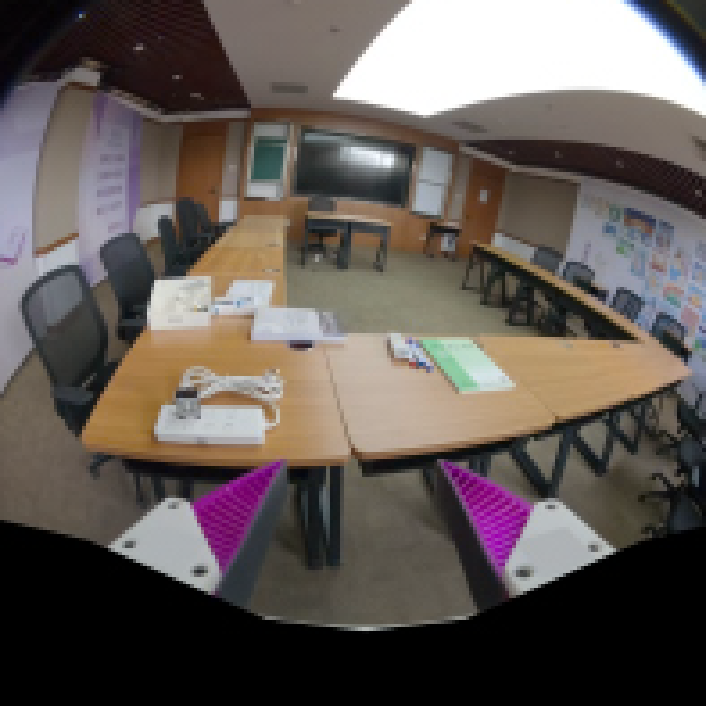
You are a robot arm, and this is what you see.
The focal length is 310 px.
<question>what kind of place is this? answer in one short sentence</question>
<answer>it looks like a meeting room or classroom with desks and office chairs.</answer>
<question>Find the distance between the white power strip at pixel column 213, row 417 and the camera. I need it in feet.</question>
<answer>1.8</answer>
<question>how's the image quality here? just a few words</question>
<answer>a bit blurry, with fisheye distortion</answer>
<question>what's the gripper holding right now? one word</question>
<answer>nothing</answer>
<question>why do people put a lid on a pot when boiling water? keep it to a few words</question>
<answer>to keep heat in</answer>
